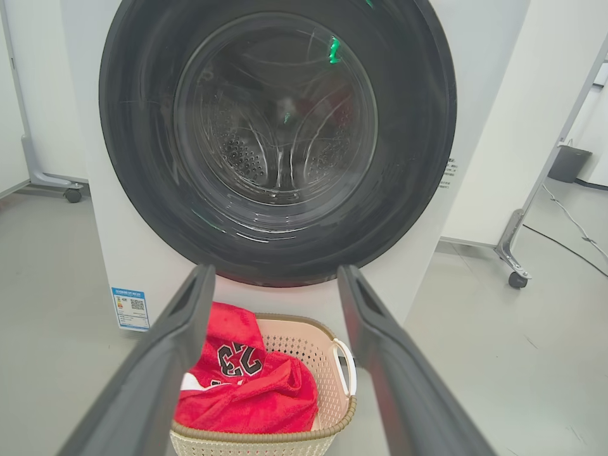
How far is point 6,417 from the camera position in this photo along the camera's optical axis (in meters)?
0.44

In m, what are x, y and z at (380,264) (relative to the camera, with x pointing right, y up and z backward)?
(0.134, -0.066, -0.552)

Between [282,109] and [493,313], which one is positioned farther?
[493,313]

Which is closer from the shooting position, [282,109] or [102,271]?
[282,109]

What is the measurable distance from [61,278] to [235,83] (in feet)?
2.36

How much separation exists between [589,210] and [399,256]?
256.3 centimetres

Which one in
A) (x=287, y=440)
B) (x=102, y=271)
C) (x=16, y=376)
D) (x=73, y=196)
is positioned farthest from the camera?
(x=73, y=196)

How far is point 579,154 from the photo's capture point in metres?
2.80

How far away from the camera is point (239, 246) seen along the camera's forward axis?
1.661 ft

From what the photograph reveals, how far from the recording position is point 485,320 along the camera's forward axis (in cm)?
93.6

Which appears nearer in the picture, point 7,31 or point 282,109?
point 282,109

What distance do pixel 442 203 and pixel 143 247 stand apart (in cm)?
51.3

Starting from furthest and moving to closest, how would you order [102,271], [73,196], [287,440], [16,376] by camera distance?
1. [73,196]
2. [102,271]
3. [16,376]
4. [287,440]

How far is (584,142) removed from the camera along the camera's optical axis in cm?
293.7

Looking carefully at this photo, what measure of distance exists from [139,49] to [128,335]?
56.7 cm

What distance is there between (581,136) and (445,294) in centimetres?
303.5

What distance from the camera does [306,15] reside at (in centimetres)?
40.6

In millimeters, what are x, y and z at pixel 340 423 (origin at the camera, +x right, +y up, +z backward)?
(50, -268, -411)

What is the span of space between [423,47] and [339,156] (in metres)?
0.18

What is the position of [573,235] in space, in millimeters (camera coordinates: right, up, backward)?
(1487, -41, -1757)

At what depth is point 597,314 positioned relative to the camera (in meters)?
1.07

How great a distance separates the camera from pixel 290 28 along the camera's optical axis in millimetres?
415

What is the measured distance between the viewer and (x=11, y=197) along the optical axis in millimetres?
1116
